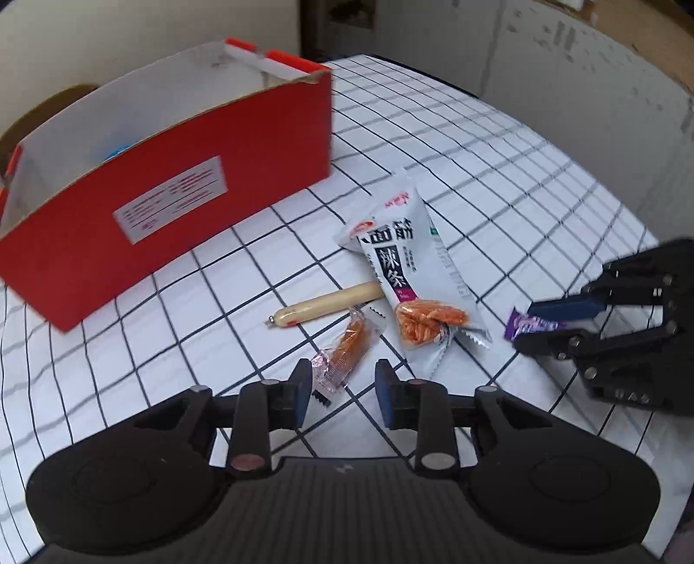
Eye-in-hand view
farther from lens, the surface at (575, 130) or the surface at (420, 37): The surface at (420, 37)
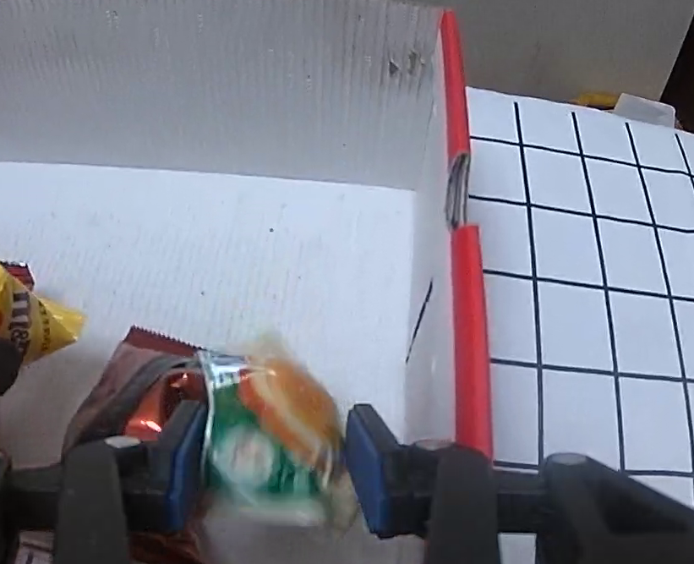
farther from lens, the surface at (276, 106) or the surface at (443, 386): The surface at (276, 106)
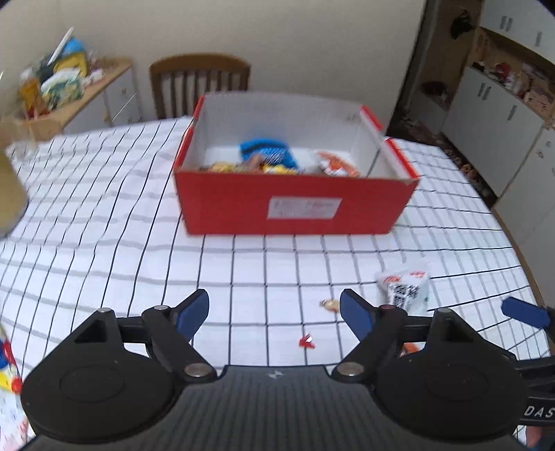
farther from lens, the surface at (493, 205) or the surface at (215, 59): The surface at (493, 205)
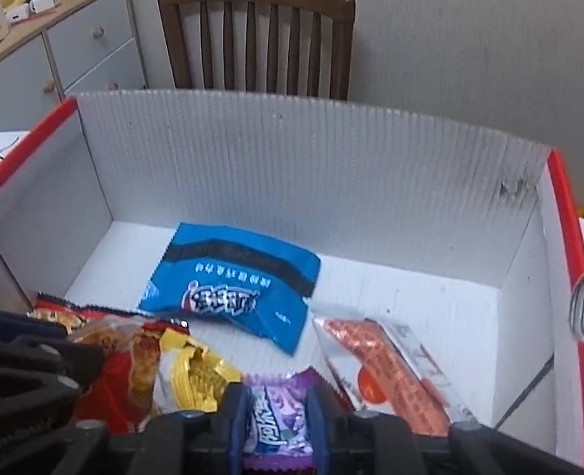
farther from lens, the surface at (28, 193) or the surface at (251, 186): The surface at (251, 186)
